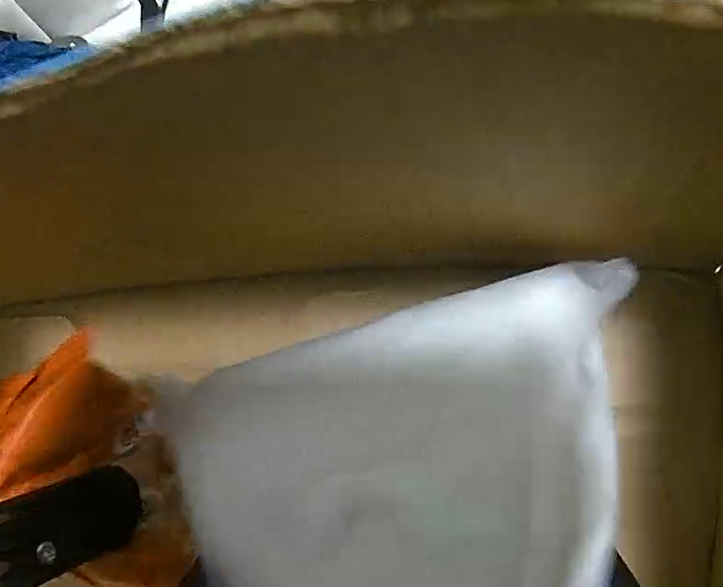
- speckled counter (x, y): not in frame
- range to the white pouch at (412,518): 83 mm
- point (479,433) range from camera: 84 mm
- depth to point (253,130): 69 mm
